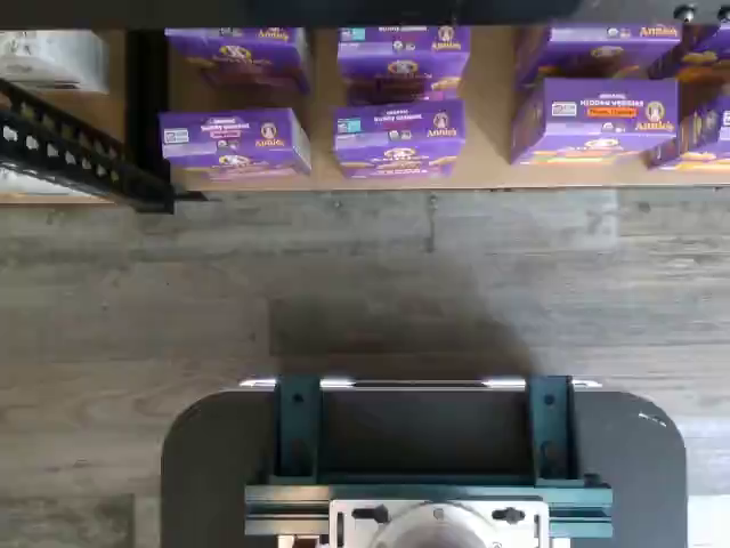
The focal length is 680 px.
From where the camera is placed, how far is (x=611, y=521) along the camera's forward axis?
0.67 meters

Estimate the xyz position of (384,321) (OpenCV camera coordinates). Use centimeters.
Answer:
(1.5, 5.1, 100.7)

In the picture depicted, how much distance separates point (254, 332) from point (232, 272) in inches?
3.76

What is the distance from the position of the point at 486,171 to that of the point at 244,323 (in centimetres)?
41.1

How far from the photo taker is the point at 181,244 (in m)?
1.02

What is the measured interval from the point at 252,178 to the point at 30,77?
0.955ft

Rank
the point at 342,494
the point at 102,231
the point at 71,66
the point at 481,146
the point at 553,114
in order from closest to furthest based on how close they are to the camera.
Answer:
the point at 342,494, the point at 553,114, the point at 71,66, the point at 481,146, the point at 102,231

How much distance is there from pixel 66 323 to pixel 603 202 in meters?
0.81

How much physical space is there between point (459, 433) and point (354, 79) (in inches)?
16.49

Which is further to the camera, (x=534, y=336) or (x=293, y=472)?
(x=534, y=336)

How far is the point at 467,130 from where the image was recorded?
93.7 cm

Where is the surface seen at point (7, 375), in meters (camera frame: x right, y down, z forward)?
(-0.547, 0.131, 1.030)

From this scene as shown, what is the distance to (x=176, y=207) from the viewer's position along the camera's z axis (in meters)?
1.02

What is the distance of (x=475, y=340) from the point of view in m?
1.00

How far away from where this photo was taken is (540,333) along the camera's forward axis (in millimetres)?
997

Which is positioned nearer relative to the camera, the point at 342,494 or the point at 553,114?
the point at 342,494

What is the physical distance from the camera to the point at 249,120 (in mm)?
724

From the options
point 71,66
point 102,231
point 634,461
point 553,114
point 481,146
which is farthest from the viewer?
point 102,231

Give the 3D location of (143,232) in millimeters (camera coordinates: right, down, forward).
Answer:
(-343, -80, 1021)

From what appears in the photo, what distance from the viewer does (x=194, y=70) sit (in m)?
0.95

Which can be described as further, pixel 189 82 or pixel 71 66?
pixel 189 82

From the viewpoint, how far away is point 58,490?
103.0cm

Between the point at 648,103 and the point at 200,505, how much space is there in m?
0.60
